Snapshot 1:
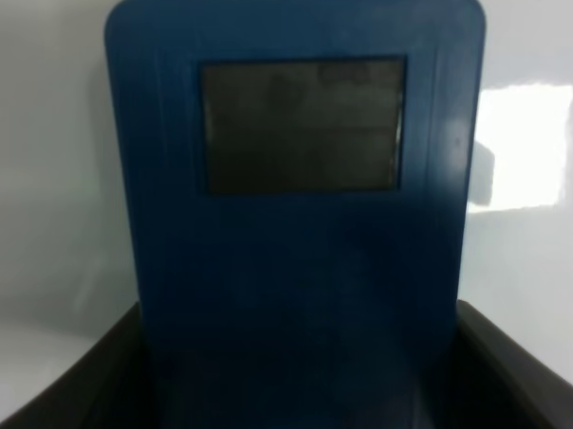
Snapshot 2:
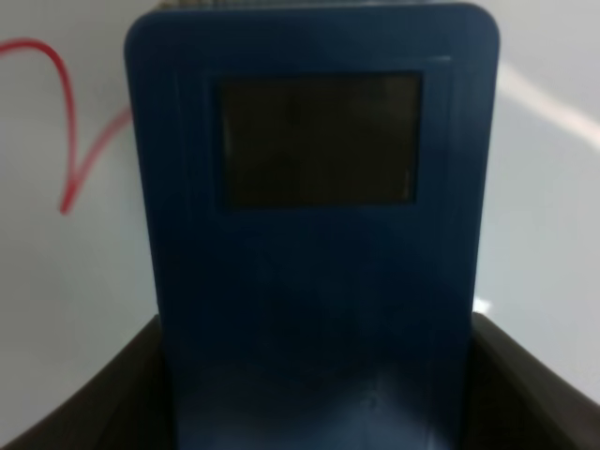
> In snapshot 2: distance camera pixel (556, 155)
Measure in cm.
Approx. 18.2 cm
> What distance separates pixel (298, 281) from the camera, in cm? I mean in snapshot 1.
Approx. 9.0 cm
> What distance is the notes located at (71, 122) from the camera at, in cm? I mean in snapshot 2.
Approx. 18.9 cm
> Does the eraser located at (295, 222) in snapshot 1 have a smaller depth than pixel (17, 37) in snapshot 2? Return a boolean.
True
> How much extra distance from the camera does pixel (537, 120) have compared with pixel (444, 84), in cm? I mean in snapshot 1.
Approx. 4.2 cm
